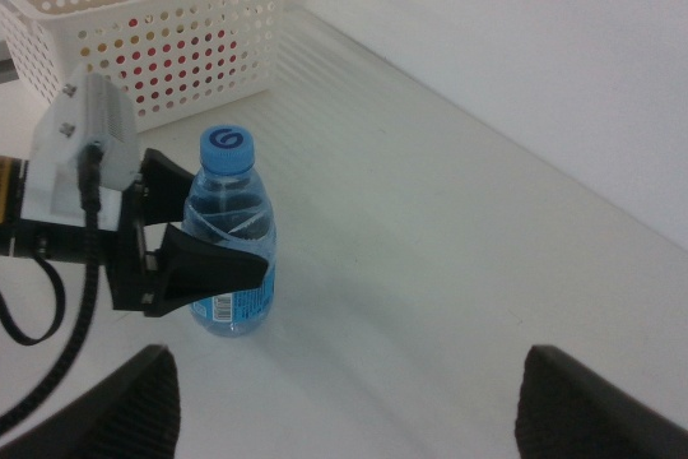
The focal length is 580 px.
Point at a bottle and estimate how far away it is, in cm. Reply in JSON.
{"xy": [233, 242], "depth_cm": 35.5}
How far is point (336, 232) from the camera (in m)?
0.54
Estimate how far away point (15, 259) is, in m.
0.47
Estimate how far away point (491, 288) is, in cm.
50.6
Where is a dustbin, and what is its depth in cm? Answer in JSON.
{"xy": [157, 51], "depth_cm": 55.2}
